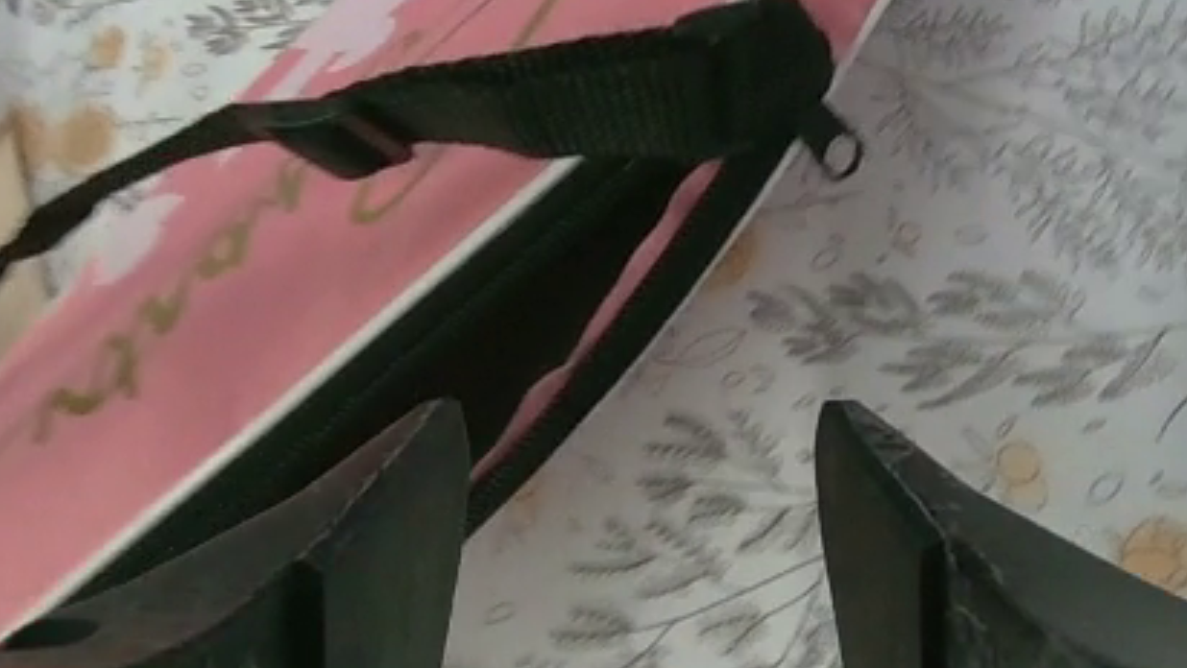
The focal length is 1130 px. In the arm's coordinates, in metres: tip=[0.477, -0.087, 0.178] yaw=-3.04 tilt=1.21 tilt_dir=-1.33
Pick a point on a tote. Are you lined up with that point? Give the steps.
Tote: at (471, 194)
Spot straight below the gripper: (851, 538)
Offset right in the picture: about -0.041 m
Offset up in the picture: about 0.050 m
Picture right, in the arm's axes = (cos(yaw), sin(yaw)) = (cos(-3.04), sin(-3.04)) = (-0.995, -0.101)
Picture up, in the arm's axes = (-sin(yaw), cos(yaw)) = (0.101, -0.995)
Move = offset right * picture right + offset up * picture up = -0.041 * (-0.995, -0.101) + 0.050 * (0.101, -0.995) = (0.046, -0.046) m
Goal = tip + move = (0.477, -0.087) + (0.046, -0.046) = (0.523, -0.133) m
Length of the move = sqrt(0.046^2 + (-0.046)^2) = 0.065 m
Lined up (within 0.02 m)? 0.065 >= 0.02, so no
